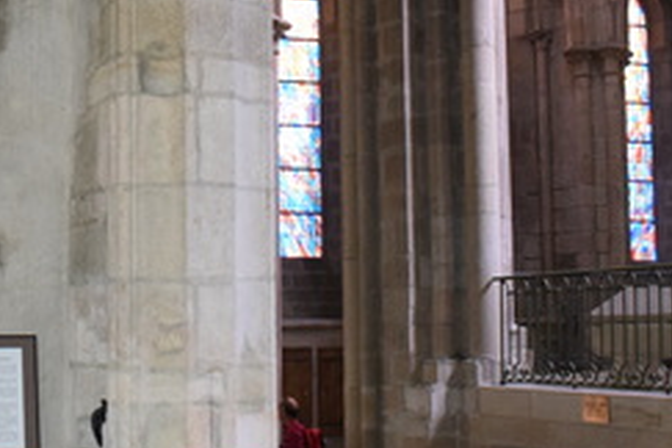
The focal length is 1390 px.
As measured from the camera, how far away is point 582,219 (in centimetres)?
1864

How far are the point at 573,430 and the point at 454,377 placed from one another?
5.36ft

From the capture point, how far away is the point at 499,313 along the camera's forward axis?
11770 millimetres

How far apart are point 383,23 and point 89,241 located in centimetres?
734

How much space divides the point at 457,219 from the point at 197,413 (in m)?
7.16

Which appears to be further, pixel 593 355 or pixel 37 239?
pixel 593 355

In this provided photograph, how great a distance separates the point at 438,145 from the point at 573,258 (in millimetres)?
7101

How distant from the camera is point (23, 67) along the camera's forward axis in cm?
582

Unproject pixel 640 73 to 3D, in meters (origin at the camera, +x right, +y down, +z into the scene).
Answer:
(4.52, -2.25, 20.75)

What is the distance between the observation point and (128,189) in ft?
16.6

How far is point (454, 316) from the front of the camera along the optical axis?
11.8 m

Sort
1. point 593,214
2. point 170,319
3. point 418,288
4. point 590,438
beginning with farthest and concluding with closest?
point 593,214 > point 418,288 > point 590,438 > point 170,319

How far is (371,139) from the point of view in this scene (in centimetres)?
1250

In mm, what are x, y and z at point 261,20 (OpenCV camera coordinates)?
(-288, -782, 5317)

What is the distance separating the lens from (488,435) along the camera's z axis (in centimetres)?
1130

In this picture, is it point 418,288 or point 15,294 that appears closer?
point 15,294

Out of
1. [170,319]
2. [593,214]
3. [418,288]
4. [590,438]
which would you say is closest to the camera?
[170,319]

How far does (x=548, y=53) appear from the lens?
19716 millimetres

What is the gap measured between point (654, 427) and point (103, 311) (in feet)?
17.1

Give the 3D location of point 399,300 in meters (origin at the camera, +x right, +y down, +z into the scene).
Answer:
(0.54, 0.65, 12.01)

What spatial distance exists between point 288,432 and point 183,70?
752 cm

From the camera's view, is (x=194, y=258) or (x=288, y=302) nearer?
(x=194, y=258)

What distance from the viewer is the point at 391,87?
12.3 meters
